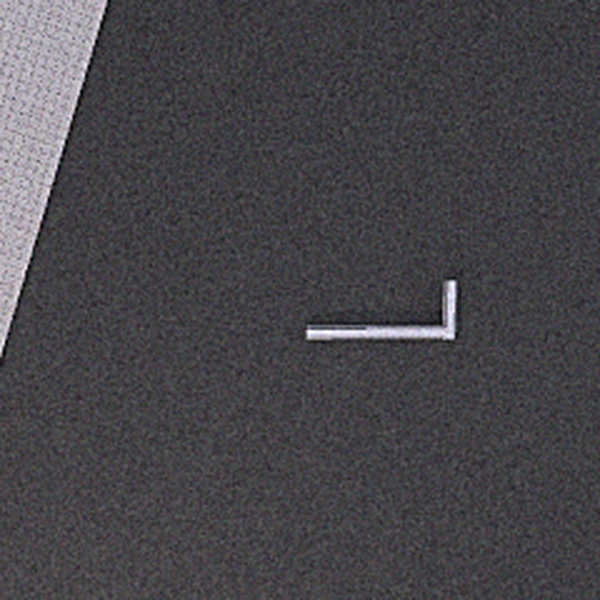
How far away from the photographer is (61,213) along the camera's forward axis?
35.6 centimetres

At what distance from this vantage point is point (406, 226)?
366 millimetres

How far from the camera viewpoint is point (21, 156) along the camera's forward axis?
3.211 feet

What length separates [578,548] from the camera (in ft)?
1.25

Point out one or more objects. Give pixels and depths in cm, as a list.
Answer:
- hex key (396,331): 36.4 cm
